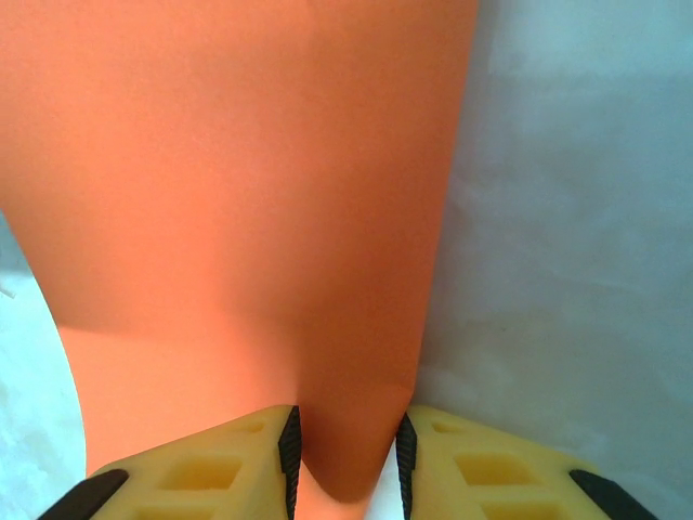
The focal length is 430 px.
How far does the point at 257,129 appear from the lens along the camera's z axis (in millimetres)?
82

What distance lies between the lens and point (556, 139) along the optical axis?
2.81 inches

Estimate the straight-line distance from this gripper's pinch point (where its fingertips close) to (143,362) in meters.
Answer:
0.064

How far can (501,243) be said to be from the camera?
0.079m

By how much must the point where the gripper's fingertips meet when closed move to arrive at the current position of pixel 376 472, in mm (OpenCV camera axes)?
(6, 11, 0)

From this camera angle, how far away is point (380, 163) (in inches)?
2.98

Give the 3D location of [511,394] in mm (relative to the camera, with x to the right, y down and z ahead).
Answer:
(33, 26, 84)

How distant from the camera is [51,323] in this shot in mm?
143

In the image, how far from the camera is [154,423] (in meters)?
0.126

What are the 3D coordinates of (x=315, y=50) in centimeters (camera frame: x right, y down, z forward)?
(-0.5, -3.7, 7.4)

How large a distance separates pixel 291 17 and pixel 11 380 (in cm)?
17.3

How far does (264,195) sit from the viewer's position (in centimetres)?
8.5

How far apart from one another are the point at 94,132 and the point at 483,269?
8.7 centimetres

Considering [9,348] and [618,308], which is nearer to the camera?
[618,308]

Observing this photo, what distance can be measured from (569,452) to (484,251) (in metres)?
0.042

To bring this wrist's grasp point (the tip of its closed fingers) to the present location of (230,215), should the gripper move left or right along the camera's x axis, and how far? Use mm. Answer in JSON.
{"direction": "left", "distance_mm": 25}

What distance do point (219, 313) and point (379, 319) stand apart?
1.59 inches

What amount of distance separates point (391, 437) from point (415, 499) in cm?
1.3

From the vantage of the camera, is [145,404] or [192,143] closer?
[192,143]

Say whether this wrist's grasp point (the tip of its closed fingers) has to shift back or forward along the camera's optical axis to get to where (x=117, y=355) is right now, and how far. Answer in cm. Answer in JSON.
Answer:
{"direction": "forward", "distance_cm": 3.1}

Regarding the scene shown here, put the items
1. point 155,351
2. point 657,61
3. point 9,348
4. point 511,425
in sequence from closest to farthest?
1. point 657,61
2. point 511,425
3. point 155,351
4. point 9,348

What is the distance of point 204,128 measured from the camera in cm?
8.5

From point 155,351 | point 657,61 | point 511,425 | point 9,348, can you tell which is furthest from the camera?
point 9,348

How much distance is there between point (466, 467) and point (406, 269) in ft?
0.116

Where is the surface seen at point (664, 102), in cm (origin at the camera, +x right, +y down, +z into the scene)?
(4.9, -2.5, 6.4)

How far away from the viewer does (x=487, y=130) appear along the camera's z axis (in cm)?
7.5
